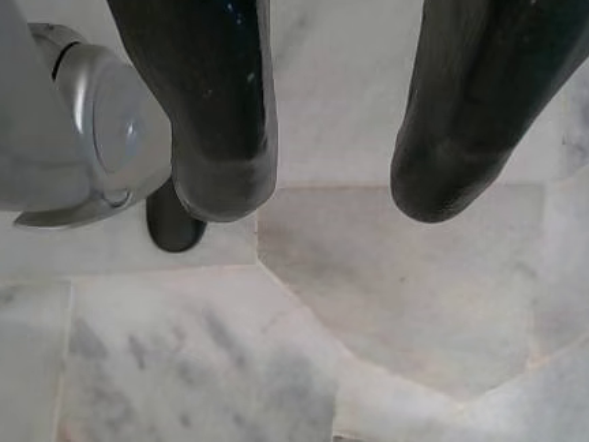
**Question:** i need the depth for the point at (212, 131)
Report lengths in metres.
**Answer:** 0.07

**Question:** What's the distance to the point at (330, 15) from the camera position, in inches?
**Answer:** 24

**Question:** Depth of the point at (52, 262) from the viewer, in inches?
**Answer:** 24

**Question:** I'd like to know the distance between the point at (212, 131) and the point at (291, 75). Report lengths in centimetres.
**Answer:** 56

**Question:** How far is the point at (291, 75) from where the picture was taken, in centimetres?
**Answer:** 61

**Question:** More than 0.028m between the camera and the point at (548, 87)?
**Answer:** yep

